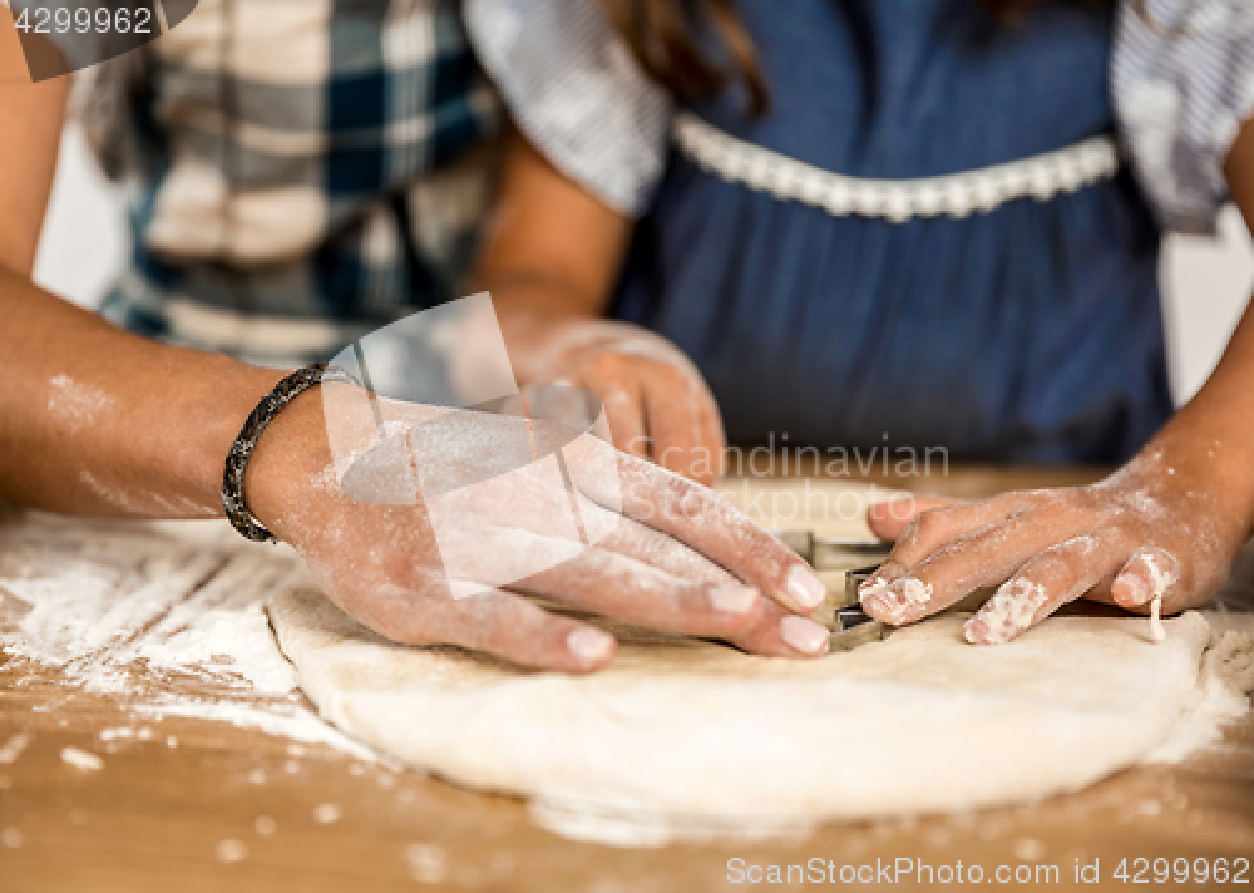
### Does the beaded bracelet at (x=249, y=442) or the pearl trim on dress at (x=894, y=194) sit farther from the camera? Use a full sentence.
Out of the beaded bracelet at (x=249, y=442) and the pearl trim on dress at (x=894, y=194), the one further from the camera is the pearl trim on dress.

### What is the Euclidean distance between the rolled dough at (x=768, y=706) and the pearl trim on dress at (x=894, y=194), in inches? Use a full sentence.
The straight-line distance between the rolled dough at (x=768, y=706) and the pearl trim on dress at (x=894, y=194) is 13.1 in.

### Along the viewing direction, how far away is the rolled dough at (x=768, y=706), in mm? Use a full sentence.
The range from the camera to the rolled dough at (x=768, y=706) is 402 mm.

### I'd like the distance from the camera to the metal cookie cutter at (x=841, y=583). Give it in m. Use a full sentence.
The camera sees the metal cookie cutter at (x=841, y=583) at a depth of 0.509 m.

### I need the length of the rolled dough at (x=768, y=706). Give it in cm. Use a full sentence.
The longest side of the rolled dough at (x=768, y=706) is approximately 24.4 cm.

